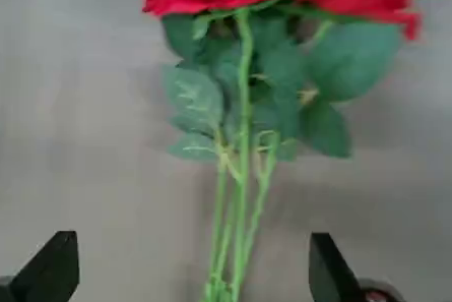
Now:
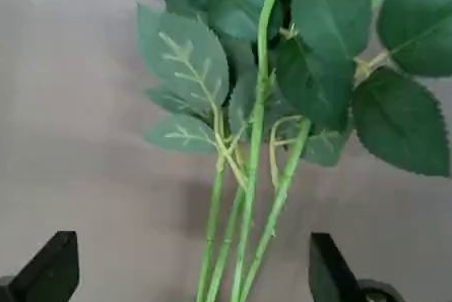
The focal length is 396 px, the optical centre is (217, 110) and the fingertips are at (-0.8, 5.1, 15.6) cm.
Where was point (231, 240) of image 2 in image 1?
[232, 221]
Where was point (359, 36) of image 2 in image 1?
[299, 79]
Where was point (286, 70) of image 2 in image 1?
[261, 100]
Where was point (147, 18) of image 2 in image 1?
[169, 71]
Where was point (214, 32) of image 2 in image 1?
[214, 78]
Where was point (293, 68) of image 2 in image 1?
[264, 98]
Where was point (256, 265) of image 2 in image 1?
[251, 234]
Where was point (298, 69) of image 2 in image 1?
[267, 99]
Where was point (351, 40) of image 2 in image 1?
[295, 80]
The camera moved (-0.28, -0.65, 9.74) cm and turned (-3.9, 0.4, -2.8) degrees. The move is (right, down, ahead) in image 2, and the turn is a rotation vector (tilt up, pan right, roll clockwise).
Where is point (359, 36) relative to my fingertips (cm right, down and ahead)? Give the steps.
In image 1: (299, 79)
Lens distortion: small
Without the rotation = (299, 79) rotated by (3.9, -0.4, 2.8) degrees = (299, 56)
Disparity in x = 299 - 359 = -60 px
Pixels from centre = 299 - 217 = 82 px
Depth = (focal length * move right - pixels from centre * move ahead) / disparity = (396 * (-0.28) - 82 * 9.74) / (-60) = (-110.88 - 798.68) / (-60) = -909.56 / (-60) = 15.2 cm
Right of the camera = (x - centre x) * depth / focal length = (359 - 217) * 15.2 / 396 = 5.5 cm
Down from the camera = (y - centre y) * depth / focal length = (36 - 110) * 15.2 / 396 = -2.8 cm
Offset = (right, down, depth) - fingertips = (5.5, -2.8, 15.2) - (-0.8, 5.1, 15.6) = (6.3, -7.9, -0.4) cm
Is that point where the fingertips would close? no
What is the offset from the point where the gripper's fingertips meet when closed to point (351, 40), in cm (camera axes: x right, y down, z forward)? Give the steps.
In image 1: (295, 80)
Lens distortion: small
Without the rotation = (295, 80) rotated by (3.9, -0.4, 2.8) degrees = (295, 57)
Disparity in x = 295 - 351 = -56 px
Pixels from centre = 295 - 217 = 78 px
Depth = (focal length * move right - pixels from centre * move ahead) / disparity = (396 * (-0.28) - 78 * 9.74) / (-56) = (-110.88 - 759.72) / (-56) = -870.6 / (-56) = 15.5 cm
Right of the camera = (x - centre x) * depth / focal length = (351 - 217) * 15.5 / 396 = 5.2 cm
Down from the camera = (y - centre y) * depth / focal length = (40 - 110) * 15.5 / 396 = -2.7 cm
Offset = (right, down, depth) - fingertips = (5.2, -2.7, 15.5) - (-0.8, 5.1, 15.6) = (6.0, -7.8, -0.1) cm
Is that point where the fingertips would close? no
